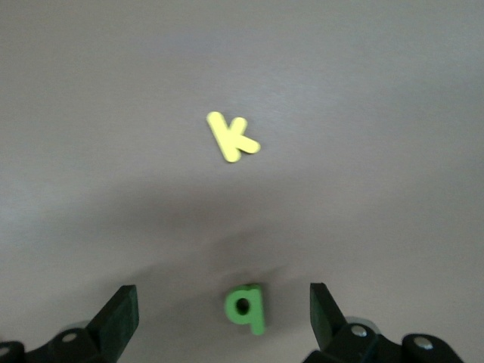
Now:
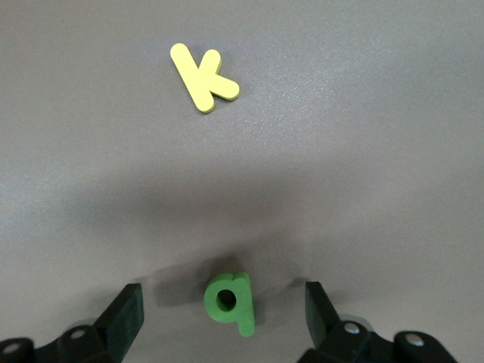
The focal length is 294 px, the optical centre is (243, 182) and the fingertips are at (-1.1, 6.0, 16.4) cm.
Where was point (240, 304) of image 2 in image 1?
[253, 309]
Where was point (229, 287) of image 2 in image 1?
[244, 296]
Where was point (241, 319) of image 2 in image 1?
[254, 321]
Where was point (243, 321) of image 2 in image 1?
[255, 322]
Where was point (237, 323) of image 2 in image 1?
[251, 324]
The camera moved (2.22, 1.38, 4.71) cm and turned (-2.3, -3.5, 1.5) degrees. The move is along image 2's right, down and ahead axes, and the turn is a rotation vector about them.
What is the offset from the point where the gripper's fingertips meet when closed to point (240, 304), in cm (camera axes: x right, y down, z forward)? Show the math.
Same point in image 1: (253, 309)
Lens distortion: small
With the camera's turn undone = (253, 309) rotated by (2.3, 3.5, -1.5) degrees = (274, 295)
Shift in x = 274 − 240 = 34 px
Pixels from centre = 274 − 243 = 31 px
Depth = (focal length × move right − pixels from centre × move ahead) / shift = (294 × 2.22 − 31 × 4.71) / 34 = (652.68 − 146.01) / 34 = 506.67 / 34 = 14.9 cm
Right of the camera = (x − centre x) × depth / focal length = (240 − 243) × 14.9 / 294 = -0.2 cm
Down from the camera = (y − centre y) × depth / focal length = (304 − 182) × 14.9 / 294 = 6.2 cm
From the fingertips = (right, down, depth) − fingertips = (-0.2, 6.2, 14.9) − (-1.1, 6.0, 16.4) = (0.9, 0.2, -1.5) cm
Between the fingers? yes
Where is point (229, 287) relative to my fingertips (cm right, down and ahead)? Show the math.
Same point in image 1: (244, 296)
Lens distortion: small
With the camera's turn undone = (244, 296) rotated by (2.3, 3.5, -1.5) degrees = (265, 283)
Shift in x = 265 − 229 = 36 px
Pixels from centre = 265 − 243 = 22 px
Depth = (focal length × move right − pixels from centre × move ahead) / shift = (294 × 2.22 − 22 × 4.71) / 36 = (652.68 − 103.62) / 36 = 549.06 / 36 = 15.3 cm
Right of the camera = (x − centre x) × depth / focal length = (229 − 243) × 15.3 / 294 = -0.7 cm
Down from the camera = (y − centre y) × depth / focal length = (287 − 182) × 15.3 / 294 = 5.5 cm
From the fingertips = (right, down, depth) − fingertips = (-0.7, 5.5, 15.3) − (-1.1, 6.0, 16.4) = (0.4, -0.5, -1.1) cm
Between the fingers? yes
